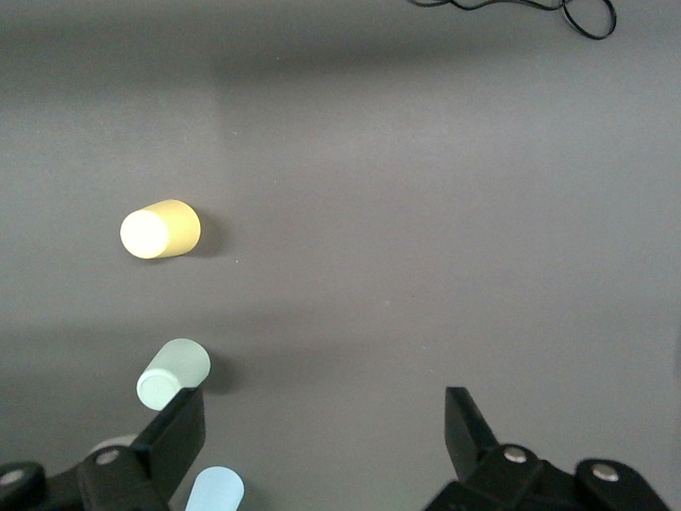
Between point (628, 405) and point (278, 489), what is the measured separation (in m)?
0.544

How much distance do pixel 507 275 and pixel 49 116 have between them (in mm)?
649

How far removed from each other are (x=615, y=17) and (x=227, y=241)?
58.2 centimetres

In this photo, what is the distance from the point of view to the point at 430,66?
0.529 meters

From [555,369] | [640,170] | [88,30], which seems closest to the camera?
[88,30]

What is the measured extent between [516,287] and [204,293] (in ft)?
1.437

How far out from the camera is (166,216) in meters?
0.492

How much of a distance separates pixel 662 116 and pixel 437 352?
0.438 m

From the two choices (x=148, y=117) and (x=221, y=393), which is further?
(x=221, y=393)

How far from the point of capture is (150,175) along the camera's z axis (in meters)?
0.546

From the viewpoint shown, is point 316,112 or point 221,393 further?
point 221,393

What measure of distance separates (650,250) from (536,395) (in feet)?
0.857

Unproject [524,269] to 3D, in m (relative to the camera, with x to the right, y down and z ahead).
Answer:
(0.253, 0.018, 0.575)

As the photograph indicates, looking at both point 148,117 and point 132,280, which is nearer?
point 148,117

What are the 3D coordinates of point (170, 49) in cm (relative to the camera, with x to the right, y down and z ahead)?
(-22.0, -26.5, 52.1)

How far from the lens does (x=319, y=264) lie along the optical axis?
57.0 cm

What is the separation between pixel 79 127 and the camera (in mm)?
534

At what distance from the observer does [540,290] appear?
580 millimetres

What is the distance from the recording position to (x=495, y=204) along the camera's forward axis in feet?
1.836

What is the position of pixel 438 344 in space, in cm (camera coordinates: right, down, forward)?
(13.7, 12.5, 59.1)

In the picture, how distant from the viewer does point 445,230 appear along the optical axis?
1.852 feet

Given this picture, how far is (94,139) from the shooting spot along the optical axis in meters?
0.538

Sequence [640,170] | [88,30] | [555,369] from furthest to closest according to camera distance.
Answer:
[555,369], [640,170], [88,30]
